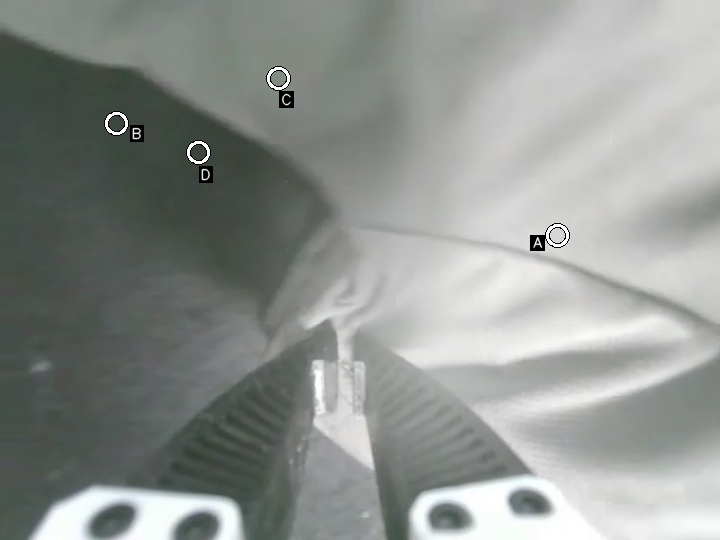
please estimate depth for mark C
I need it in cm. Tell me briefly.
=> 13 cm or so.
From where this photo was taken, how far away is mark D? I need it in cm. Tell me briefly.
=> Estimated at 13 cm.
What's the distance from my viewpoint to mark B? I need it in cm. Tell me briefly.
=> About 13 cm from the camera.
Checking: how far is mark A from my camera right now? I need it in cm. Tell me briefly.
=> Around 13 cm.
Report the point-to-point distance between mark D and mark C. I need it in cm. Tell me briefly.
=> roughly 3 cm
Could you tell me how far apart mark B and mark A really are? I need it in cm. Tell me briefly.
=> Roughly 12 cm.
